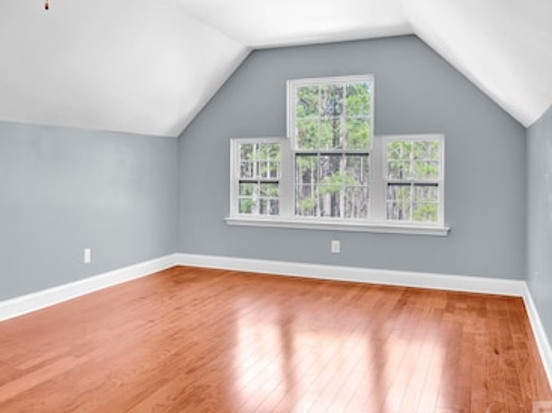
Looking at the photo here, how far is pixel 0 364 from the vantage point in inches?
138

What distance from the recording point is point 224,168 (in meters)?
6.91

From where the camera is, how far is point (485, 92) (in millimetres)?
5817

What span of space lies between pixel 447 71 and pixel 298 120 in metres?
1.70

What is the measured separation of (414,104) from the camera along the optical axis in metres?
6.10

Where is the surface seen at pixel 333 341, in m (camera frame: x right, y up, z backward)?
(0.41, -1.00, -4.24)

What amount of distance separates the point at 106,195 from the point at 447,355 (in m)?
3.67

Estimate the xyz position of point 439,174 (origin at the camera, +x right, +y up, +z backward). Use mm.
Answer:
(1718, 350, -6080)

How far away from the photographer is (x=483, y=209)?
5.93 meters

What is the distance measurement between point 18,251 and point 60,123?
4.22 feet

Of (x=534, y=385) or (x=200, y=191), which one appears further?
(x=200, y=191)

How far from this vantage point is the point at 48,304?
5.00 metres

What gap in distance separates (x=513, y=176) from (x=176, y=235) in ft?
13.0

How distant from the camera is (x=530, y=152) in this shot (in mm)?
5232

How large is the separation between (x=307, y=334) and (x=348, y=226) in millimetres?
2180

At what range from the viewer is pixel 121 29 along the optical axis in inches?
176

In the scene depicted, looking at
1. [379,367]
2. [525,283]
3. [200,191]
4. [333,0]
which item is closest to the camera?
[379,367]

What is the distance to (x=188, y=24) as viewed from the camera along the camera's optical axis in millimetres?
5164

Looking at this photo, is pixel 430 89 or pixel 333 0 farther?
pixel 430 89

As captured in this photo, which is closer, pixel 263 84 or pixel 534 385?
pixel 534 385

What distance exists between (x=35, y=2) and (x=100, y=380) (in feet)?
8.51

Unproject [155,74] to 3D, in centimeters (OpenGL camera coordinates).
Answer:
(-125, 138, -549)

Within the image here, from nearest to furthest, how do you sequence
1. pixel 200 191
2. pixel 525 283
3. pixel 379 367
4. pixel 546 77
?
pixel 546 77 → pixel 379 367 → pixel 525 283 → pixel 200 191
